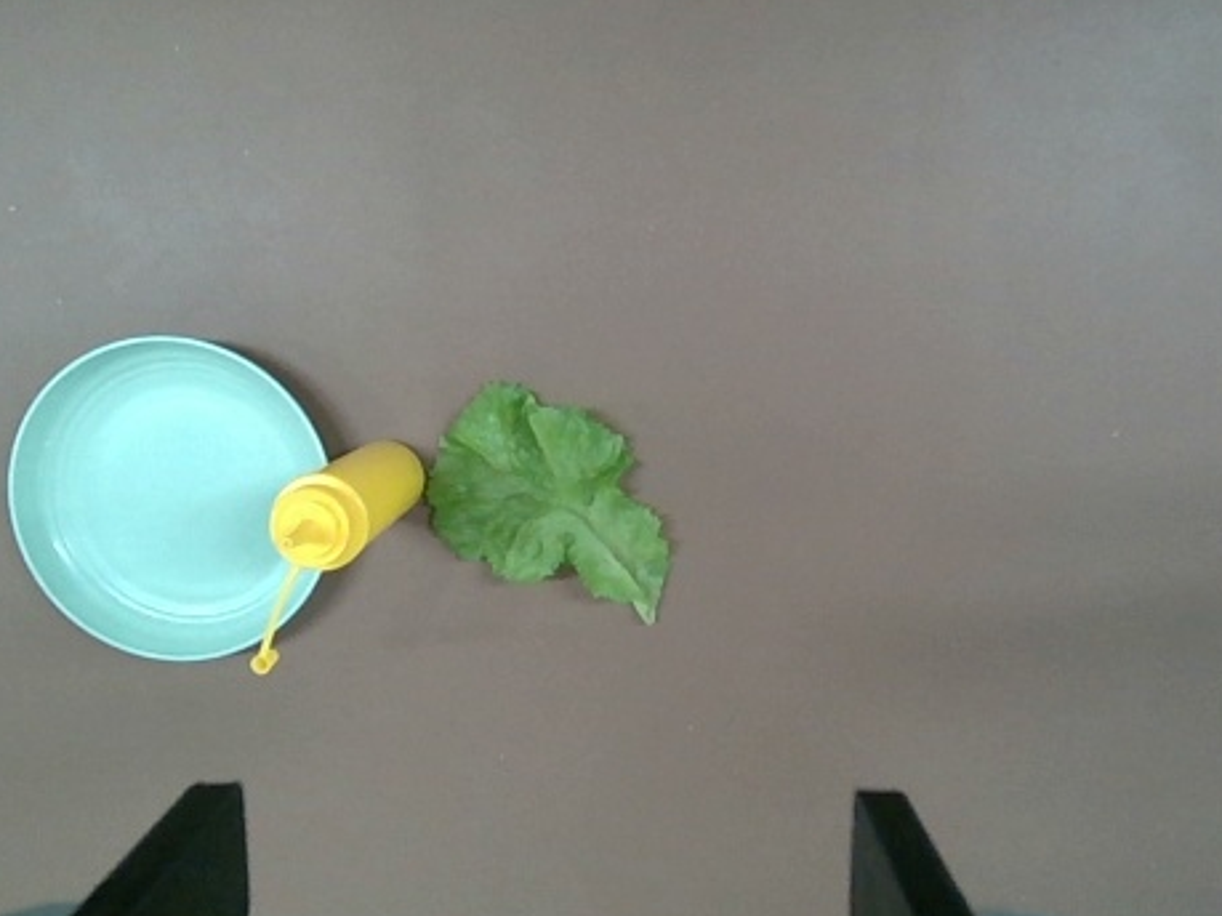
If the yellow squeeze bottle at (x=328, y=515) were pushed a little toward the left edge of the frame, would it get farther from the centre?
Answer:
Yes
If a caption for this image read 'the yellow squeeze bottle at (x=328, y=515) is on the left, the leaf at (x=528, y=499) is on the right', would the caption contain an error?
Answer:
No
